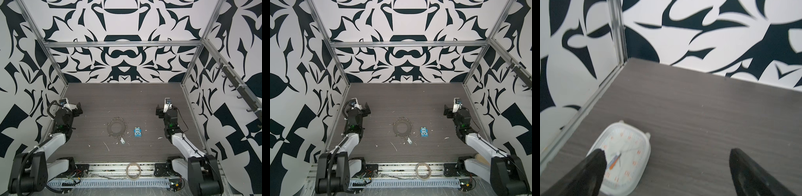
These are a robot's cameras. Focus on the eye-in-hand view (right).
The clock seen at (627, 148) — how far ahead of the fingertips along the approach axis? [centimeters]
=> 9.3 cm
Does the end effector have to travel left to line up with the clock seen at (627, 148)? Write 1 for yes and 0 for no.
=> 1
